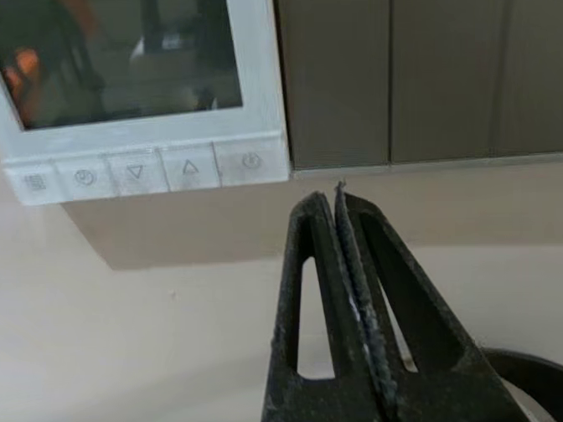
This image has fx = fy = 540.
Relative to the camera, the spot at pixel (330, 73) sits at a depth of 142 mm.
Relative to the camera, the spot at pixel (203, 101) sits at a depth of 144 mm.
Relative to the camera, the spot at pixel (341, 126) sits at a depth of 150 mm.
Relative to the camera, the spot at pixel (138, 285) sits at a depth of 205 mm.
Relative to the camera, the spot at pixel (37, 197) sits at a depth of 161 mm.
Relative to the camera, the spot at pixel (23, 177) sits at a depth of 157 mm.
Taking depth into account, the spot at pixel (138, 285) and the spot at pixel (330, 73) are 113 mm apart.
